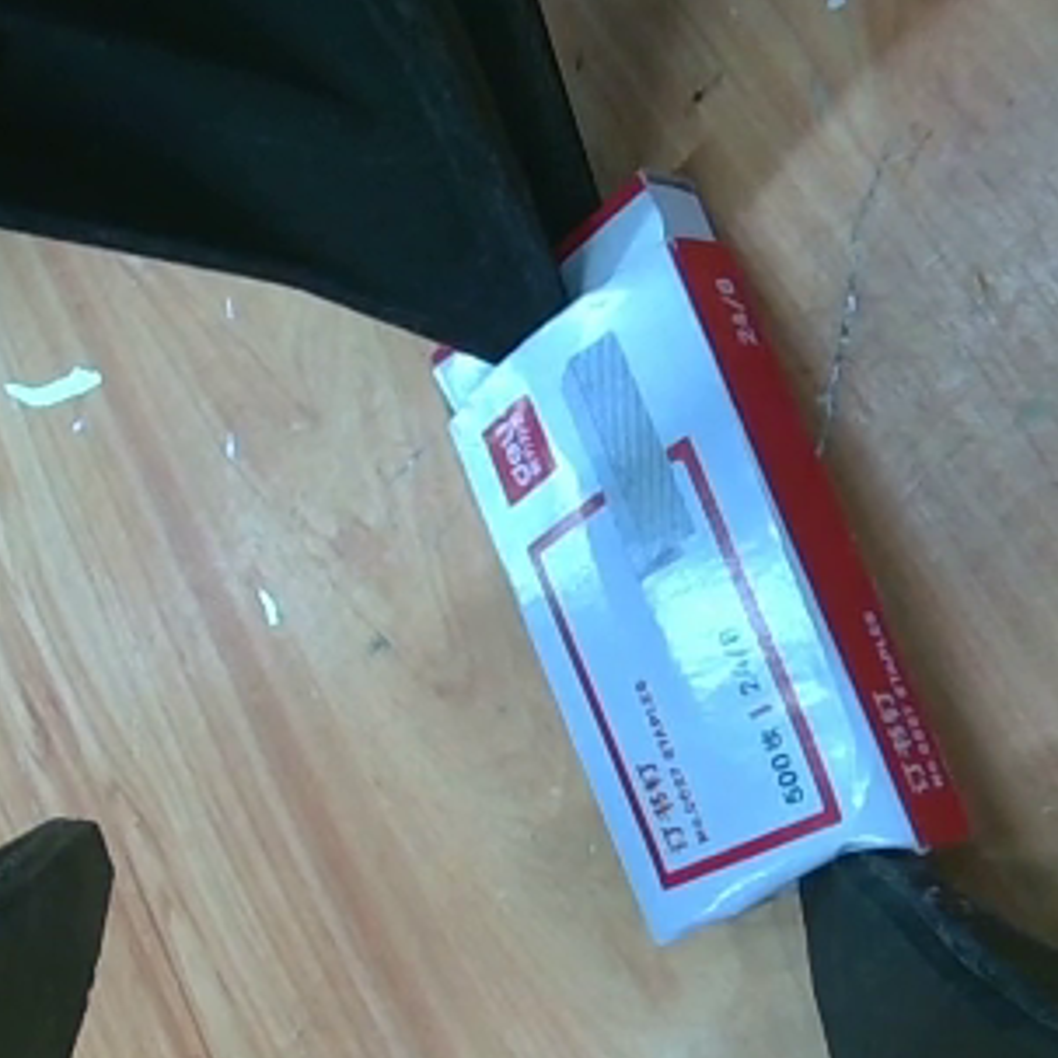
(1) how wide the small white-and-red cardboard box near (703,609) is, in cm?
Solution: 4
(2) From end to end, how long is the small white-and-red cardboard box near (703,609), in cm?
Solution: 7
